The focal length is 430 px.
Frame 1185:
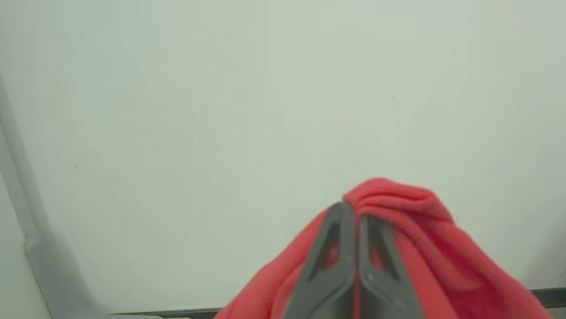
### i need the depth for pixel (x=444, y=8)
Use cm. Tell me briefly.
The range from the camera to pixel (x=444, y=8) is 56.4 cm.

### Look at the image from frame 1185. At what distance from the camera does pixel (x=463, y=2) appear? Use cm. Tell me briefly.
Along the camera's viewing axis, pixel (x=463, y=2) is 55.9 cm out.

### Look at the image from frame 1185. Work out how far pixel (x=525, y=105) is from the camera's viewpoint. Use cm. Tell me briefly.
The range from the camera to pixel (x=525, y=105) is 60.8 cm.

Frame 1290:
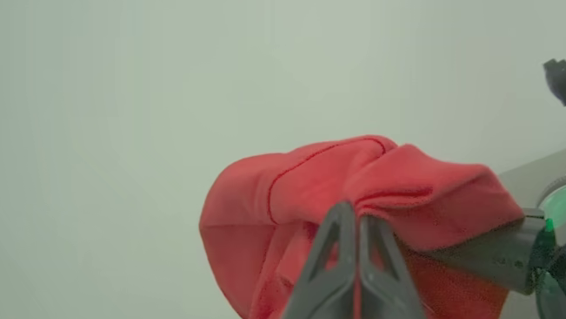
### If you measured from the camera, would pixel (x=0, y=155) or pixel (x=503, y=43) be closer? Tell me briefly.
Of pixel (x=503, y=43) and pixel (x=0, y=155), the one nearer the lens is pixel (x=0, y=155).

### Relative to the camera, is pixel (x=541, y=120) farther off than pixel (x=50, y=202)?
Yes.

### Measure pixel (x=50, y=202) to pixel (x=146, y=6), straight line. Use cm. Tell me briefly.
Between pixel (x=50, y=202) and pixel (x=146, y=6), the distance is 27.1 cm.

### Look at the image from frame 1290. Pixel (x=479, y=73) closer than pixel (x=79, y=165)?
No.

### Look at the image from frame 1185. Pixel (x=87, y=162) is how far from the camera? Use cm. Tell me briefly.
Seen from the camera, pixel (x=87, y=162) lies at a depth of 67.9 cm.

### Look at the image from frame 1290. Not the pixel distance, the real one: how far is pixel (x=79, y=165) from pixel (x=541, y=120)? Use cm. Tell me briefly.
A string stretched from pixel (x=79, y=165) to pixel (x=541, y=120) would measure 88.3 cm.

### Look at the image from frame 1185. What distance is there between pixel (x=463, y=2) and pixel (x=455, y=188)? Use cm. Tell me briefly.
A string stretched from pixel (x=463, y=2) to pixel (x=455, y=188) would measure 28.6 cm.

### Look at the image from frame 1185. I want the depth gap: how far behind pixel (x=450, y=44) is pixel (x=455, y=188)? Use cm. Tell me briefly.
Relative to pixel (x=450, y=44), pixel (x=455, y=188) is further back by 8.8 cm.

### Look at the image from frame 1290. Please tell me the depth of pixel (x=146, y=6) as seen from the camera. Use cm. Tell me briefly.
Seen from the camera, pixel (x=146, y=6) lies at a depth of 57.1 cm.

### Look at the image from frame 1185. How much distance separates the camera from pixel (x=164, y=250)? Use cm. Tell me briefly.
The estimated depth of pixel (x=164, y=250) from the camera is 74.0 cm.

